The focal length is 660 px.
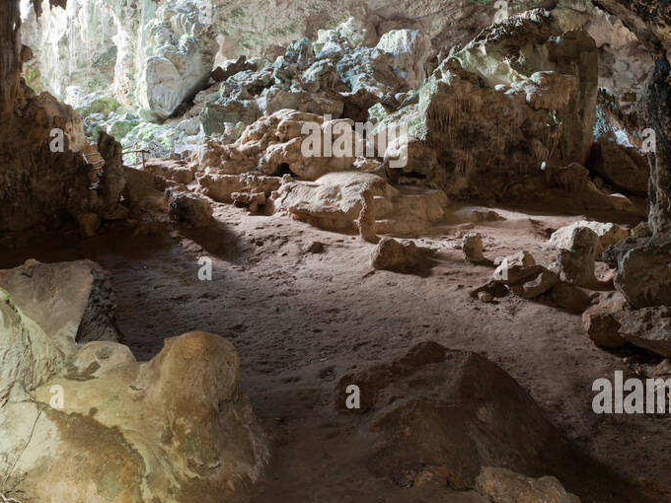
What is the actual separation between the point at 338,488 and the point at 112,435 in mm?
1304

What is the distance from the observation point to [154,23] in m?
27.4

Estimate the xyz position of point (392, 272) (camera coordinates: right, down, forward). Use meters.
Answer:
(0.82, 0.28, 9.45)

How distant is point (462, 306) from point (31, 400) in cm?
569

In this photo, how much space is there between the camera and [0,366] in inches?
130

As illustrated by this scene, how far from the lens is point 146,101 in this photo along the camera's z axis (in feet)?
88.3

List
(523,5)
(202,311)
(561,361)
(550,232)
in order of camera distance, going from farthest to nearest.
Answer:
1. (523,5)
2. (550,232)
3. (202,311)
4. (561,361)

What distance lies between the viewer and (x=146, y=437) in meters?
3.62

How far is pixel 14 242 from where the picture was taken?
1091 centimetres

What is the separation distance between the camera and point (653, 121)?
24.3 feet

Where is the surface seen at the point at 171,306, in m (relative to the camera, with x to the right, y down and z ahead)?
(-2.07, 0.67, 8.48)

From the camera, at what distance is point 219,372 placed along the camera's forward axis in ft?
13.1

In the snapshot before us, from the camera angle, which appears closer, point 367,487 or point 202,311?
point 367,487

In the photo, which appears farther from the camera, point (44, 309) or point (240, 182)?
point (240, 182)

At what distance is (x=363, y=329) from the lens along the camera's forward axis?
760cm

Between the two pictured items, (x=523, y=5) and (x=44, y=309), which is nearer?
(x=44, y=309)

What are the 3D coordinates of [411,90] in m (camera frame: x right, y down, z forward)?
(2.82, -5.94, 23.47)

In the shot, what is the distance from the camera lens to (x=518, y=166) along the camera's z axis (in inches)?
569

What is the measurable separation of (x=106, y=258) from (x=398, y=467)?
7386 millimetres

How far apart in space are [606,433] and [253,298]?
15.6ft

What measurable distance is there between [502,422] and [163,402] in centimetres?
252

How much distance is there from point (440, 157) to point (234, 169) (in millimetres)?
4618

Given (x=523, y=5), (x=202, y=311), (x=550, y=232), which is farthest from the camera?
(x=523, y=5)
